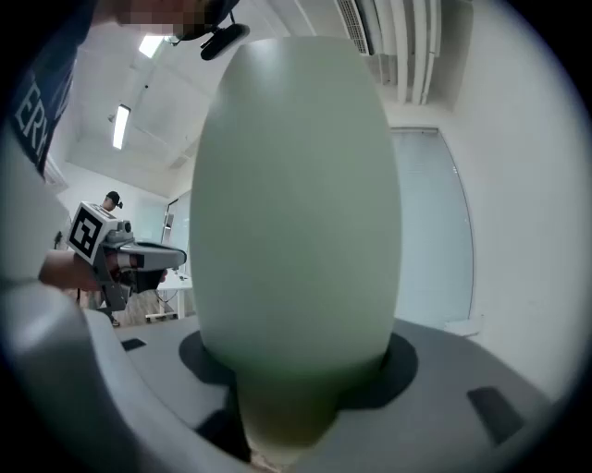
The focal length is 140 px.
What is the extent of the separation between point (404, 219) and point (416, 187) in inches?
10.80

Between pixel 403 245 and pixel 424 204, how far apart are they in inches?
13.41

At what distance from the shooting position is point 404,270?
29.94 inches

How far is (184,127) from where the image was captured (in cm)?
182.6

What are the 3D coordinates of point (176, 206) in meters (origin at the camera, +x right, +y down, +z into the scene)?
(-2.742, -0.653, 2.577)

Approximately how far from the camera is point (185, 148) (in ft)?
7.737

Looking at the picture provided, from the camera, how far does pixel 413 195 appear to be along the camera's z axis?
814mm

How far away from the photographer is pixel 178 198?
2.616m

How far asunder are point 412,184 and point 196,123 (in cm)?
326.1

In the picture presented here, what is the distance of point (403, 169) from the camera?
868 mm

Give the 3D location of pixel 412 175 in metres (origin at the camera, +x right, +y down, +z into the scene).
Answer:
(0.875, -0.448, 0.833)

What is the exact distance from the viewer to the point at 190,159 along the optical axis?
9.130 ft

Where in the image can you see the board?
(297,203)

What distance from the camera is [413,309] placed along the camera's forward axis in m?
0.680
